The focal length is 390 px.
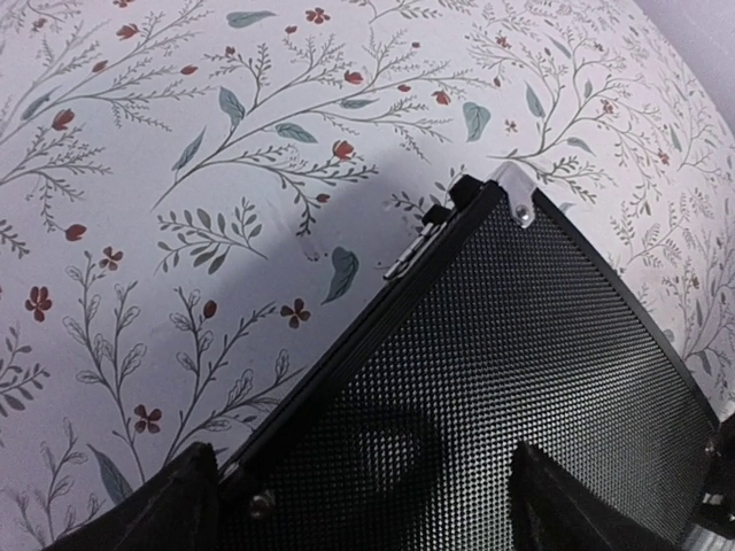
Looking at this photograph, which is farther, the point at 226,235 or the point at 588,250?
the point at 226,235

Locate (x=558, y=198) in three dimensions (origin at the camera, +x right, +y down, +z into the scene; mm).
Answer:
(122, -45, 221)

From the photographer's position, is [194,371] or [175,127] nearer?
[194,371]

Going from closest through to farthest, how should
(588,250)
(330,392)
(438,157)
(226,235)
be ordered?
(330,392)
(588,250)
(226,235)
(438,157)

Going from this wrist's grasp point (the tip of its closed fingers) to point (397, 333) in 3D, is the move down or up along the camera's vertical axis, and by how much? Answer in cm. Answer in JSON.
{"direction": "up", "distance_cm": 3.4}

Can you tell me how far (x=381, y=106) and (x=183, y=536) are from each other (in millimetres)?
213

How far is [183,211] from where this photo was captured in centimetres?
16.9

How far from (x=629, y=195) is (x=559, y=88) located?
0.101m

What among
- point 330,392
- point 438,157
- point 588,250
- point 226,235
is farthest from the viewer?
point 438,157

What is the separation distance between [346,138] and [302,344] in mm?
107

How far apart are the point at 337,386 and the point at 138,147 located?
0.159 meters

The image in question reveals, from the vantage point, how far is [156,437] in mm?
143

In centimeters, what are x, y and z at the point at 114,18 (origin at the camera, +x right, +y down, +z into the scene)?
(-16.5, -16.6, 18.5)

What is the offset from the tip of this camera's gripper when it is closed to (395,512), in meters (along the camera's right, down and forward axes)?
(0.009, 0.017, 0.003)

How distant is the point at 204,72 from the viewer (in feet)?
0.620

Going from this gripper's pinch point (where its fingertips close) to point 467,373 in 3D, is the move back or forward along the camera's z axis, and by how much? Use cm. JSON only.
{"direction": "forward", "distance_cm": 2.1}

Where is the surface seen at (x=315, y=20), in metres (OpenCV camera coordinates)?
(-0.031, -0.160, 0.214)

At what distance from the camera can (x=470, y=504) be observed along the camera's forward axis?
0.103m

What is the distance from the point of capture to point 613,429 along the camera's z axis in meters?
0.124

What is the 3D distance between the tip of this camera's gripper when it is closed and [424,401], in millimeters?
26

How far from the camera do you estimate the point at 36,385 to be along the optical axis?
13.3 centimetres

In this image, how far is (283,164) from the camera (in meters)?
0.186

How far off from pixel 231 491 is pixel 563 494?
80mm

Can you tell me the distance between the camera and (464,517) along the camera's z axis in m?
0.101

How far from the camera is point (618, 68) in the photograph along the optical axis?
0.301 metres

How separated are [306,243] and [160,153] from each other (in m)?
0.089

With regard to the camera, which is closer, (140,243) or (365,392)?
(365,392)
